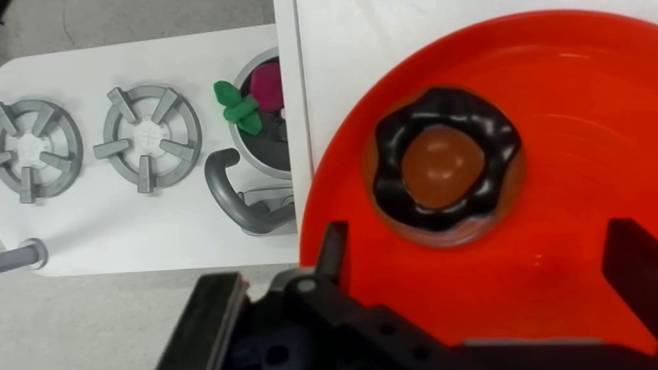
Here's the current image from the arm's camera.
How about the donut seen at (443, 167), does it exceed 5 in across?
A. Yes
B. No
B
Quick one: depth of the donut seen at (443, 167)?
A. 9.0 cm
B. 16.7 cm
B
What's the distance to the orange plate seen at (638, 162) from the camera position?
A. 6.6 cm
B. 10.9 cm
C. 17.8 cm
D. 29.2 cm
C
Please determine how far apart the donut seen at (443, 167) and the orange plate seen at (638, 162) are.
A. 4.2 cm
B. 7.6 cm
B
